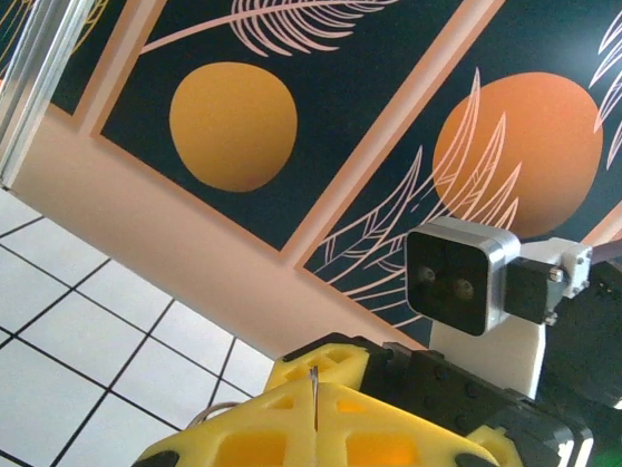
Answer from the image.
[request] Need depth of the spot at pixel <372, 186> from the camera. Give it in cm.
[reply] 63.5 cm
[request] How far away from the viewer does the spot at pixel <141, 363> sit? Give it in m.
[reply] 0.473 m
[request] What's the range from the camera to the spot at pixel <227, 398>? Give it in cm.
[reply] 50.9 cm
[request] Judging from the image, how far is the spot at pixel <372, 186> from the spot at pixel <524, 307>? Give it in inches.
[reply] 18.7 in
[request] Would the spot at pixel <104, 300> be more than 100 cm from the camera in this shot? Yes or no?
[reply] no
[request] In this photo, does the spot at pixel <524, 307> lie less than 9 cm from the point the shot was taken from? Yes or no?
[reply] no
